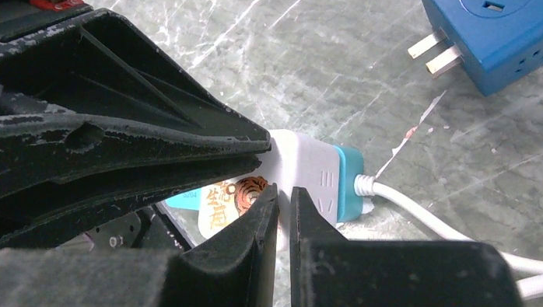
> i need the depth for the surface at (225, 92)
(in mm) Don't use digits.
two hundred seventy-eight millimetres
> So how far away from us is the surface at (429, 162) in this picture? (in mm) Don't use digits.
one hundred ninety-one millimetres
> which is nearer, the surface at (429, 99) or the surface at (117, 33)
the surface at (117, 33)
